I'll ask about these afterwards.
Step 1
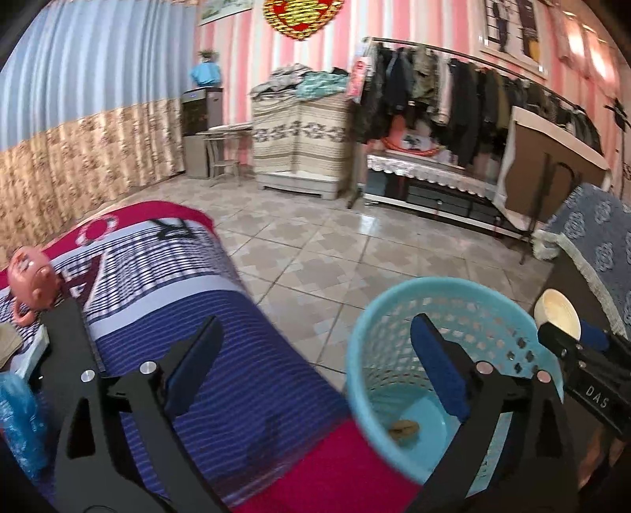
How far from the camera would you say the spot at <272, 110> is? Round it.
about 5 ft

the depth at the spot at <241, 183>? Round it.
about 7 ft

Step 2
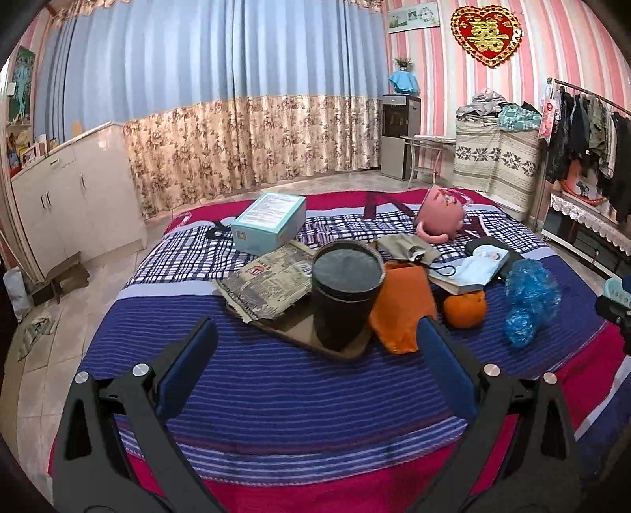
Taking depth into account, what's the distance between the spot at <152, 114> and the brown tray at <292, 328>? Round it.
about 7 ft

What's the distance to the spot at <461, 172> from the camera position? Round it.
about 6 ft

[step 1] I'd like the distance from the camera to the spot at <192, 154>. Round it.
about 7 ft

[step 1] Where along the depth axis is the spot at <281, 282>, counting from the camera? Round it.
about 3 ft

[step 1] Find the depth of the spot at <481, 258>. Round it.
about 4 ft

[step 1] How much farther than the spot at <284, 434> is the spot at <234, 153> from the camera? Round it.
about 7 ft

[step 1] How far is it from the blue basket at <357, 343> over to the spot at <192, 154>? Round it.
about 9 ft

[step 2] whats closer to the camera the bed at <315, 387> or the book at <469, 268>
the bed

